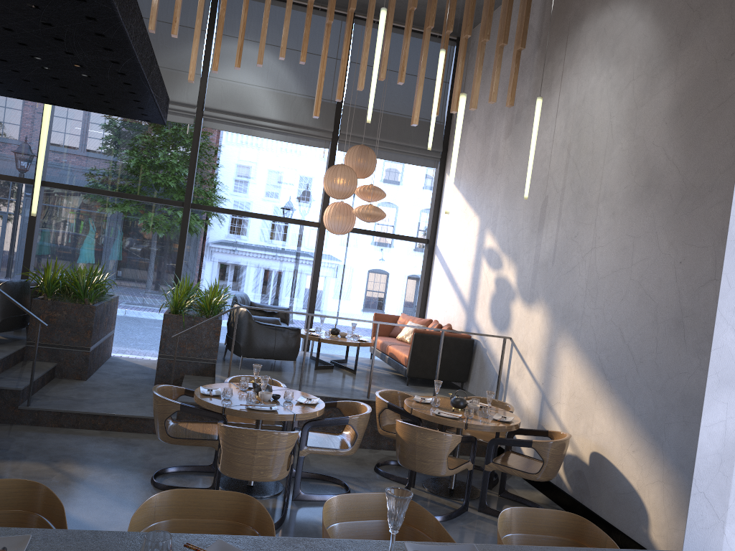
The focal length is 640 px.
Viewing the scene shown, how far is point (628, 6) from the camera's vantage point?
5.95 m

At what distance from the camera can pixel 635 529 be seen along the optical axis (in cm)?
493

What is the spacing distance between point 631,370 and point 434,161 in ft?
19.3

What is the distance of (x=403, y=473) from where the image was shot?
20.6 feet

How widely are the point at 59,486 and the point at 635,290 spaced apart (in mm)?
4824

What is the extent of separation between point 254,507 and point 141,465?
358 cm

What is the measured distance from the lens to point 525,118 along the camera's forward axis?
7.77m

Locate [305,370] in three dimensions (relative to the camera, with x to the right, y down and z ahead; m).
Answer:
(-0.80, 1.23, 8.25)

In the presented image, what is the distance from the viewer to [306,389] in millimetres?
7015

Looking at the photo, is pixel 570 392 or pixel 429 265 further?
pixel 429 265

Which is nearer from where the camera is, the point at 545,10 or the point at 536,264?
the point at 536,264

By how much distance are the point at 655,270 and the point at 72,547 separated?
4.65m

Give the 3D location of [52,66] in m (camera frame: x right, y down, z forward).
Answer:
(-0.70, -0.47, 1.42)

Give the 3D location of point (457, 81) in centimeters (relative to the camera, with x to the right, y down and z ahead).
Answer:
(106, -228, 747)

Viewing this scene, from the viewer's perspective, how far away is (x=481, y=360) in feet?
26.5

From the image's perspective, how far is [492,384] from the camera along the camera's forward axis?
7.67 m

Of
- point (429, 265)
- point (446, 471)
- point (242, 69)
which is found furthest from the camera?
point (429, 265)

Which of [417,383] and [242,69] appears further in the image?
[242,69]

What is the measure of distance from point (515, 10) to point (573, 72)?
7.22 feet

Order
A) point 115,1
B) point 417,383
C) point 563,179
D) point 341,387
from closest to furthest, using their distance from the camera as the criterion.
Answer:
point 115,1, point 563,179, point 341,387, point 417,383

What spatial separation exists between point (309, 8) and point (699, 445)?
18.8 ft

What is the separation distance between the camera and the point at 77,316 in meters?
7.52

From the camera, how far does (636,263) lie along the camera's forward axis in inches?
210
